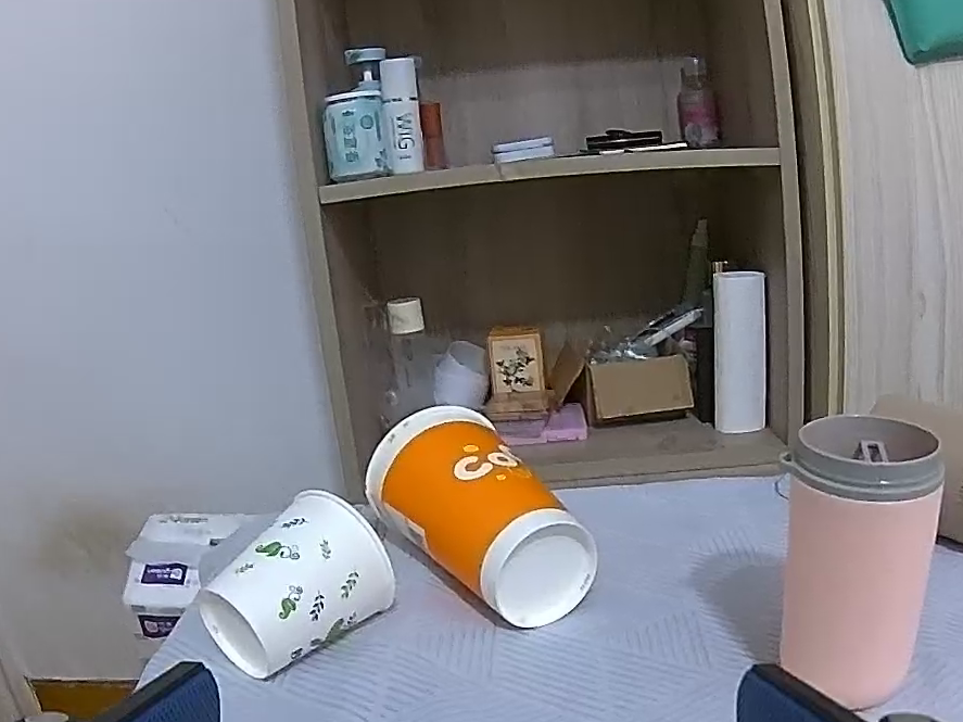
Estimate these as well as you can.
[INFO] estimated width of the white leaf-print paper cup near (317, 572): 6.3 centimeters
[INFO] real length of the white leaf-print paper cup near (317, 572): 9.8 centimeters
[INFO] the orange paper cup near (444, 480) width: 6.8 centimeters
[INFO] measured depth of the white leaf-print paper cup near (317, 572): 38.1 centimeters
